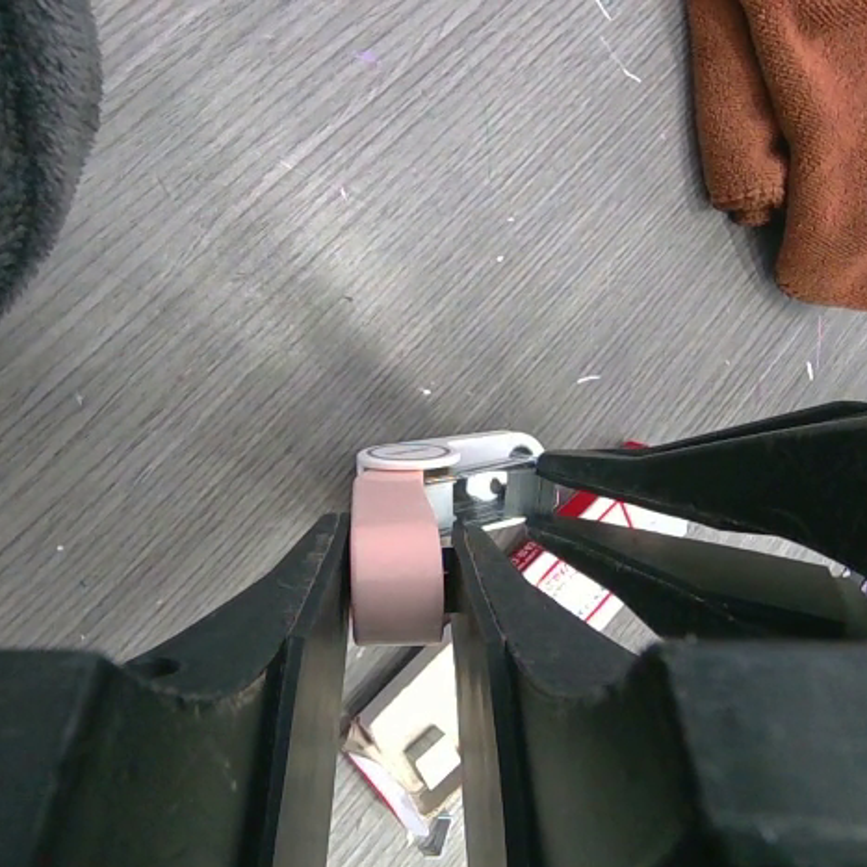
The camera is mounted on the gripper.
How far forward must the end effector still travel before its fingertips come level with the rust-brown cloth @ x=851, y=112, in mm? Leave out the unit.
147

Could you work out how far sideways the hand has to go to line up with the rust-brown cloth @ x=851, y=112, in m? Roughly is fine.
0.14 right

